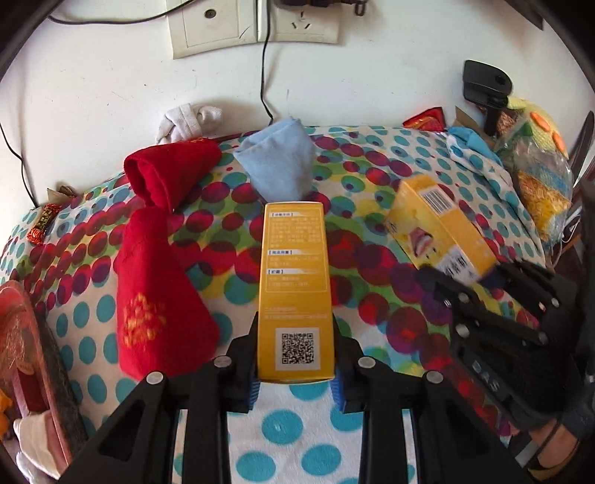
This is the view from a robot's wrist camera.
closer one (the spot at (x=146, y=312), the spot at (x=433, y=335)) = The spot at (x=146, y=312).
nearer to lens (the spot at (x=269, y=441) / the spot at (x=212, y=133)) = The spot at (x=269, y=441).
the spot at (x=269, y=441) distance from the spot at (x=147, y=350) = 8.8 centimetres.
d(the spot at (x=125, y=268), the spot at (x=433, y=335)) = 20.8 centimetres.
